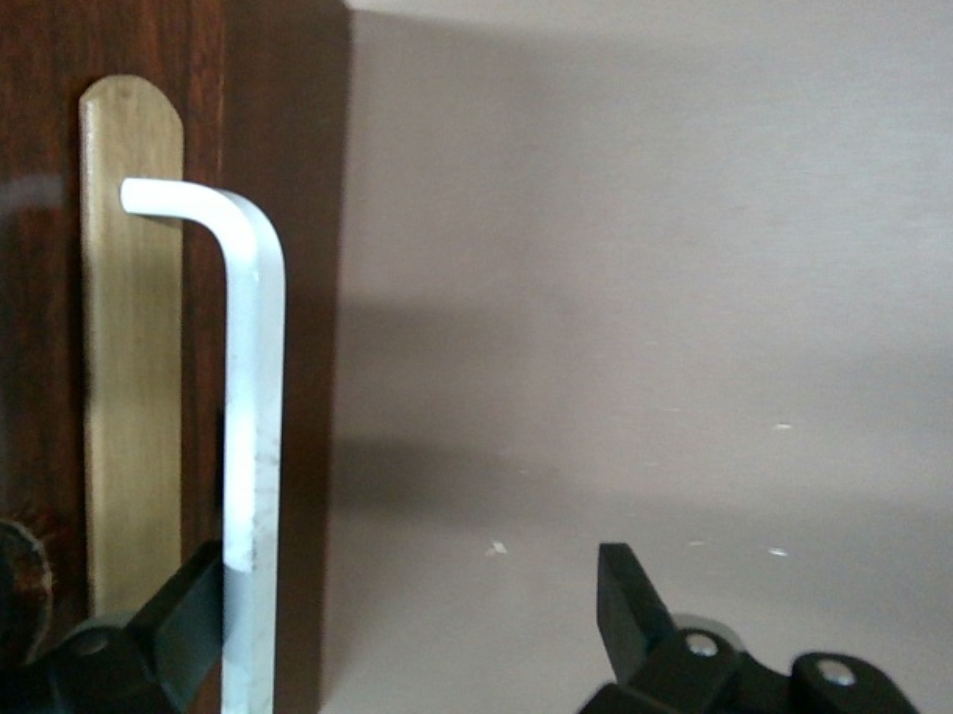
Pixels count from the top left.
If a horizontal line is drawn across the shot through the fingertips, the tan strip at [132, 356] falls above it.
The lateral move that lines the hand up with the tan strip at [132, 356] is 7 cm left.
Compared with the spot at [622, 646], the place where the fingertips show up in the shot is higher.
